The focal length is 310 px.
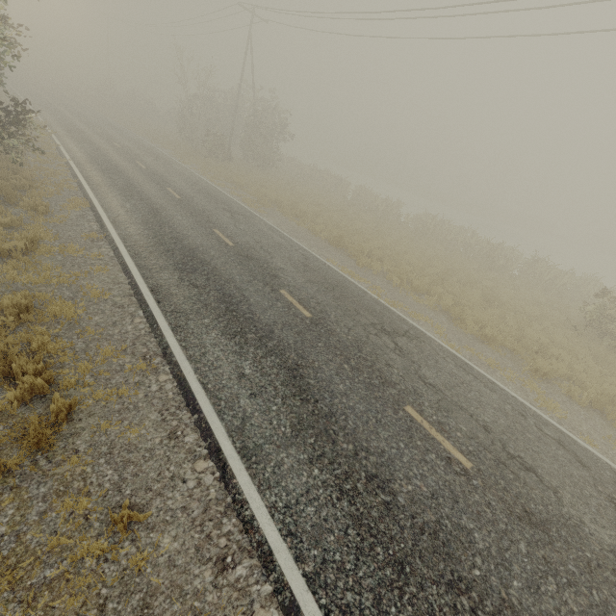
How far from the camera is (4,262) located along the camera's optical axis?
773 centimetres

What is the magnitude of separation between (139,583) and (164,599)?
329 mm

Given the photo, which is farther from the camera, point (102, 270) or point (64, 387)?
point (102, 270)

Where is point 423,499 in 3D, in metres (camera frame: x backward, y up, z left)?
(-4.83, -2.99, -1.82)

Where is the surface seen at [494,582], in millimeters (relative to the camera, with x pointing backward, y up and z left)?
(-4062, -3625, -2457)

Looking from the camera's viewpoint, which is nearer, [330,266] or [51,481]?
[51,481]

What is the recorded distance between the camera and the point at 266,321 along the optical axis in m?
7.91

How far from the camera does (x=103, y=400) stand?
5.18 metres

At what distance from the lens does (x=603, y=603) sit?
417cm

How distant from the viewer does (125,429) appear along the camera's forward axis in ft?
15.9

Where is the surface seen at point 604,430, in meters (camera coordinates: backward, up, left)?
(-8.09, -3.22, -7.80)

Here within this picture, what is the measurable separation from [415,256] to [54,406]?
16.8 meters

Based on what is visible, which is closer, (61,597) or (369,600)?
(61,597)

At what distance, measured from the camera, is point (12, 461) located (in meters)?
3.97

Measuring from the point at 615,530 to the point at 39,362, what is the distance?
10218 mm

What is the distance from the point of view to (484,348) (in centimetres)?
1034

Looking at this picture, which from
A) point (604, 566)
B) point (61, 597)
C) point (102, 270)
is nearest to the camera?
point (61, 597)

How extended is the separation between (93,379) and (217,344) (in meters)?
2.28

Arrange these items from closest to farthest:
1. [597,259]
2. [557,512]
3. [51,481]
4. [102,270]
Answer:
[51,481] → [557,512] → [102,270] → [597,259]

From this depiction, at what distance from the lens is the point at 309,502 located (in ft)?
14.5

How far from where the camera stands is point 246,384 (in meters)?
6.01

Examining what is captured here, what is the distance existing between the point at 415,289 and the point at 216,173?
62.6 feet
